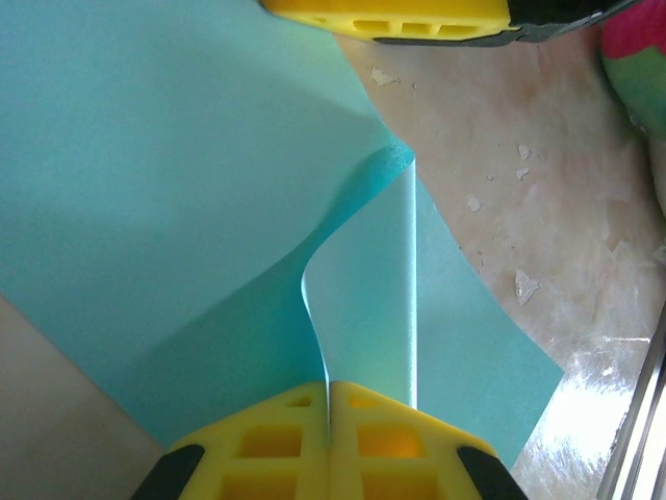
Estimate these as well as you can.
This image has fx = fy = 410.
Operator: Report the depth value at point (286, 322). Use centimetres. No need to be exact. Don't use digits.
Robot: Ten centimetres.
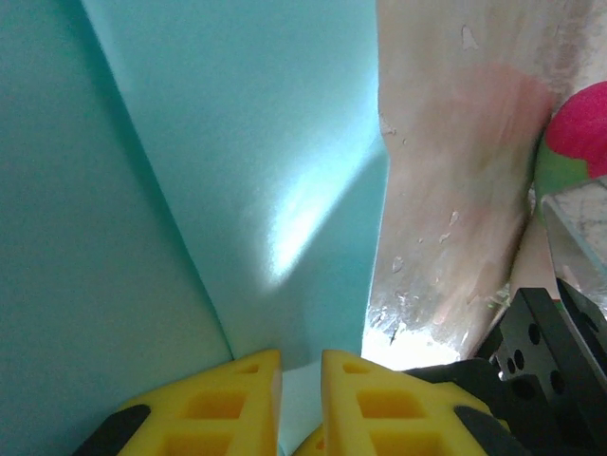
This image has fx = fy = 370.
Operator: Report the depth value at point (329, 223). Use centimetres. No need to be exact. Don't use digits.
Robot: Nine centimetres.
